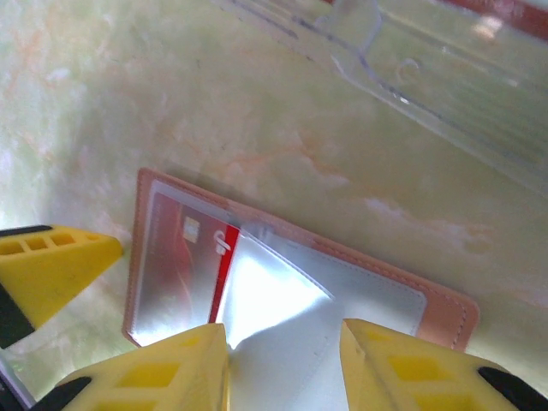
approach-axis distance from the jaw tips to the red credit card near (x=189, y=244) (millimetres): 70
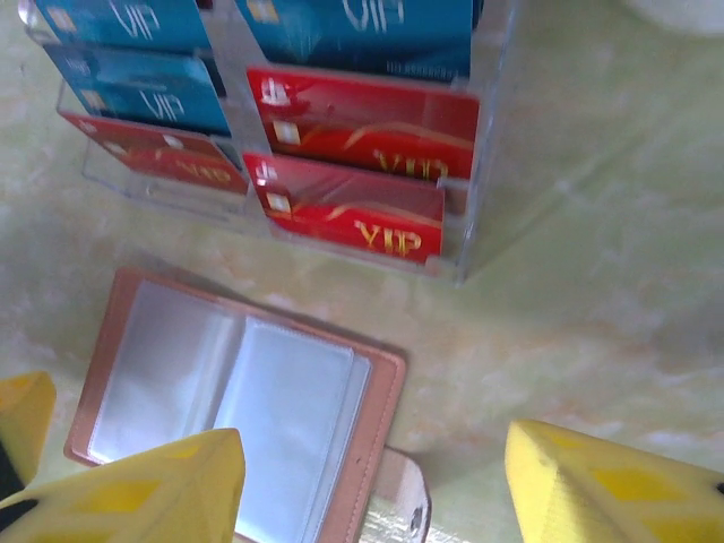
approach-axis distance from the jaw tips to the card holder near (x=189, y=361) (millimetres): 112
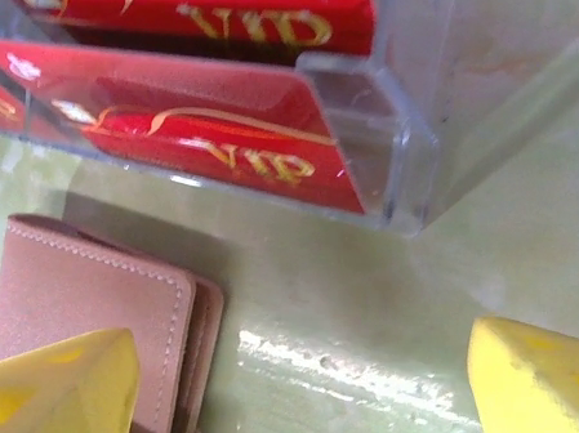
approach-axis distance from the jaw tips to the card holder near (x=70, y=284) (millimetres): 45
